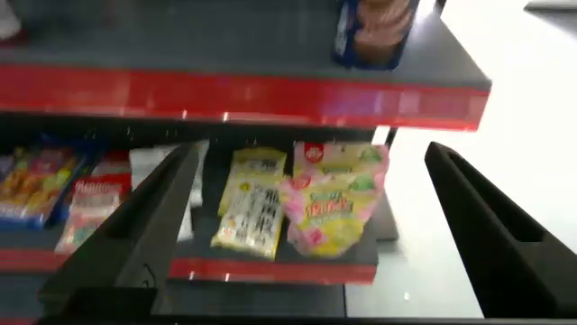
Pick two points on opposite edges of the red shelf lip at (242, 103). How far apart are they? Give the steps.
True span ≈ 4.1 cm
Edge pixels: (242, 121), (244, 75)
Apparent span = √((244 − 242)² + (121 − 75)²) = 46 px
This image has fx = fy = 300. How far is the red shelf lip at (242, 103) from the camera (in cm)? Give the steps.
Distance from the camera = focal length × true span ÷ apparent span = 300 × 4.1 ÷ 46 = 26.7 cm
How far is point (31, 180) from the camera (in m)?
0.655
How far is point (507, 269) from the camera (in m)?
0.079
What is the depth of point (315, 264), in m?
0.596
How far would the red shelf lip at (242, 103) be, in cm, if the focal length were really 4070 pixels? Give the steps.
Distance from the camera = focal length × true span ÷ apparent span = 4070 × 4.1 ÷ 46 = 362.8 cm
